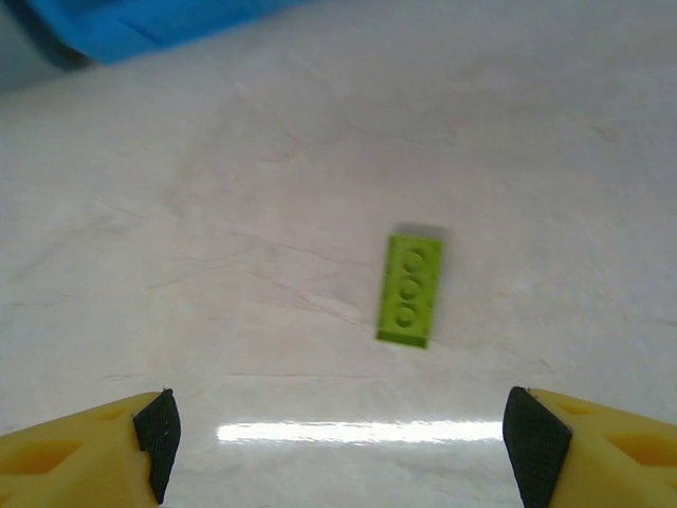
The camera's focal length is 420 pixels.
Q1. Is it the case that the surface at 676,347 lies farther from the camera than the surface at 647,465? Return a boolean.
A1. True

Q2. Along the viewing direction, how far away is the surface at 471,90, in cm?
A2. About 24cm.

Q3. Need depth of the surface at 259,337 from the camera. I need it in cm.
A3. About 28cm.

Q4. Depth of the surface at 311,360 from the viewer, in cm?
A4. About 27cm.

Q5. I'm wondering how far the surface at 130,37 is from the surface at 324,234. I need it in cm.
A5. About 17cm.

